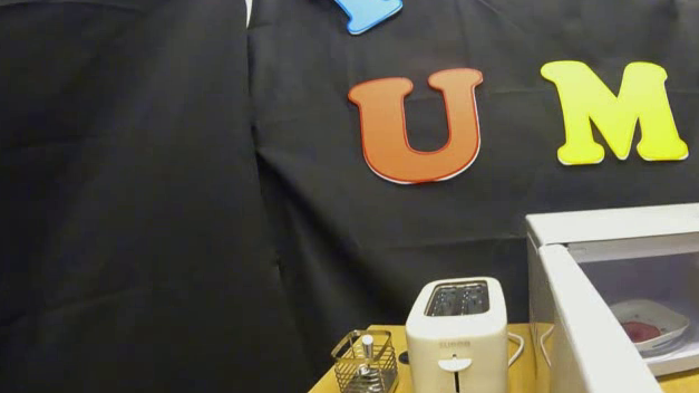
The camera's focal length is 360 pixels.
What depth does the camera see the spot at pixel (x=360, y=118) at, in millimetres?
Roughly 816 mm from the viewpoint.

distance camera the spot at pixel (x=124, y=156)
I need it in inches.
I'd estimate 25.0 in.

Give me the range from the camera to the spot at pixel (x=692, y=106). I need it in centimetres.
About 54.2 cm from the camera.

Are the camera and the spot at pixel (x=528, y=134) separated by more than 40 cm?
Yep.

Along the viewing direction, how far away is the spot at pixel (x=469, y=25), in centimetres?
The camera is 75.0 cm from the spot at pixel (x=469, y=25).

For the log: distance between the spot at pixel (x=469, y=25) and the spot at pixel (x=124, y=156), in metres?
Around 0.838 m.

